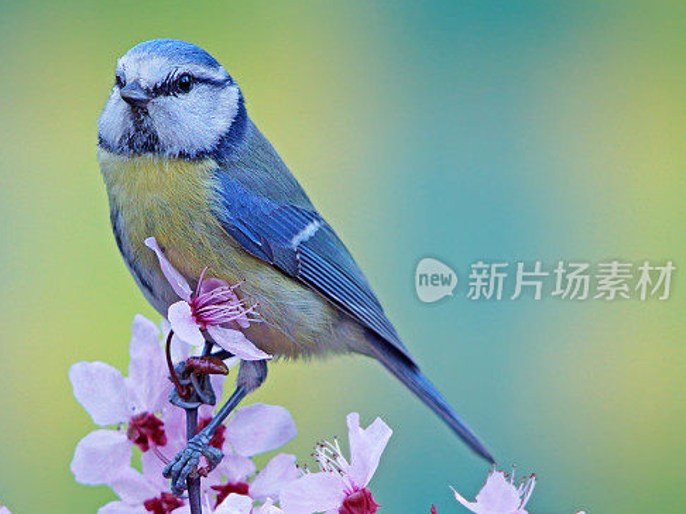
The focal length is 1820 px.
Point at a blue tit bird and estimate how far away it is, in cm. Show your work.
Location: (233, 226)
Edges: (119, 61), (487, 459)
Apparent span = sqrt((487 - 119)^2 + (459 - 61)^2) = 542 px
Actual span ≈ 11.0 cm
Distance from the camera = focal length * actual span / apparent span = 1820 * 11.0 / 542 = 36.9 cm
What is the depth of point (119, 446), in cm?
30.0
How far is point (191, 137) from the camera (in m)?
0.367
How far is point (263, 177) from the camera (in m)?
0.383
